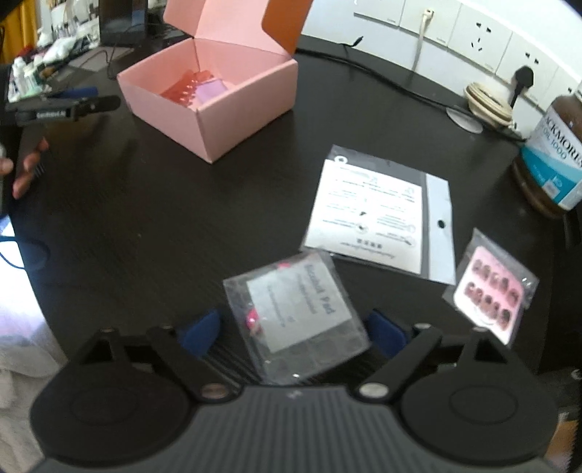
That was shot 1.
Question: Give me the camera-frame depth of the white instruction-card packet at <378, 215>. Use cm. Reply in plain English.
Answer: Depth: 19.4 cm.

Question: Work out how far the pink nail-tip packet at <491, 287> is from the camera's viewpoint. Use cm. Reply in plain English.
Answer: 16.8 cm from the camera.

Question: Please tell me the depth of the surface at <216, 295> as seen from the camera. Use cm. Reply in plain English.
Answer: Around 16.5 cm.

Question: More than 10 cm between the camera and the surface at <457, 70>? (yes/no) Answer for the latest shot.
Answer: yes

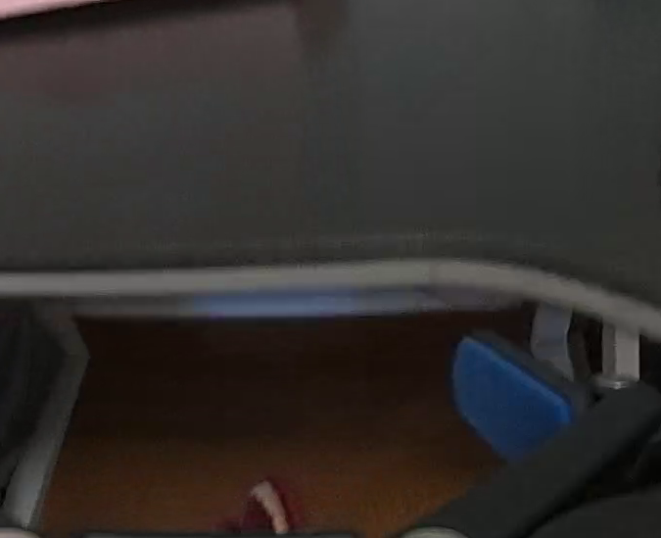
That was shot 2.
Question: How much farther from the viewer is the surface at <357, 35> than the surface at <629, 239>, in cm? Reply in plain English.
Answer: Roughly 8.5 cm farther from the camera.

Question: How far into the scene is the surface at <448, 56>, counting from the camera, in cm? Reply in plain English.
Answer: I'd estimate 23.3 cm.

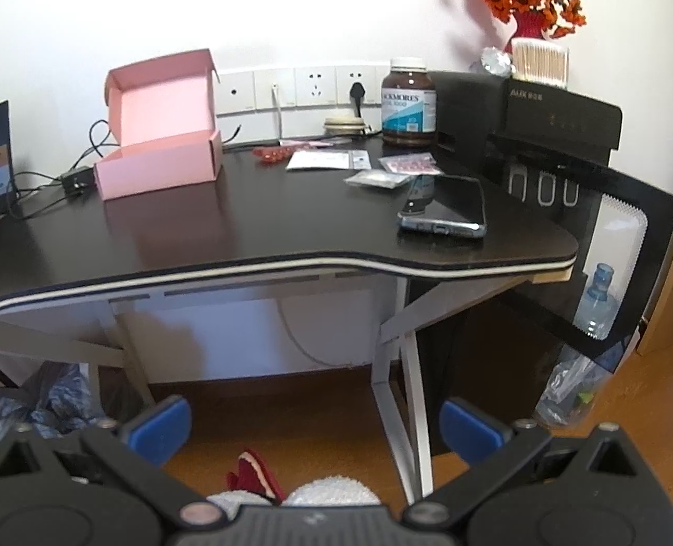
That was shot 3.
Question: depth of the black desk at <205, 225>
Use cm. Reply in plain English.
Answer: It's roughly 35.5 cm from the lens.

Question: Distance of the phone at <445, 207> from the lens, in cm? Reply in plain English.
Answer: Maybe 33.9 cm.

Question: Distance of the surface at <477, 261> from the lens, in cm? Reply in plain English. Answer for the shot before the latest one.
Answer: Roughly 17.0 cm from the viewpoint.

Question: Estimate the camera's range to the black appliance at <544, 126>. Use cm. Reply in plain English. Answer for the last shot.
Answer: The black appliance at <544, 126> sits about 52.9 cm away.

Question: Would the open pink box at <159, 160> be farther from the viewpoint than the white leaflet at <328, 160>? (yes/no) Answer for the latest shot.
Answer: no

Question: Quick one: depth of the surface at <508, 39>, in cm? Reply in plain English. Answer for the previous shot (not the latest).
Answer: Approximately 23.8 cm.

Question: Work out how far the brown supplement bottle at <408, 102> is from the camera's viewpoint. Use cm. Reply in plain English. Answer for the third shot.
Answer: I'd estimate 61.1 cm.

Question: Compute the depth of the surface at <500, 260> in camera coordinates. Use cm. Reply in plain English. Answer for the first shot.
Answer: It's 17.8 cm away.

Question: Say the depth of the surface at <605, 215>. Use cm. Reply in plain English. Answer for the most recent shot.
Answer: 41.9 cm.

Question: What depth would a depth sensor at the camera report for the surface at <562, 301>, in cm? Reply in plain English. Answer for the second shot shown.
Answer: It's roughly 16.5 cm from the lens.

